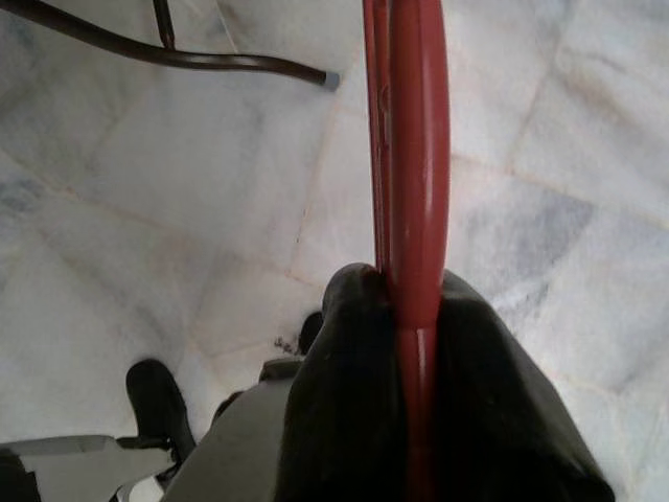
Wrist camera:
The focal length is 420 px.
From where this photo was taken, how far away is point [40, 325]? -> Roughly 24.7 inches
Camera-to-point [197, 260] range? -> Roughly 24.6 inches
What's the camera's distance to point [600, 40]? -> Roughly 24.6 inches
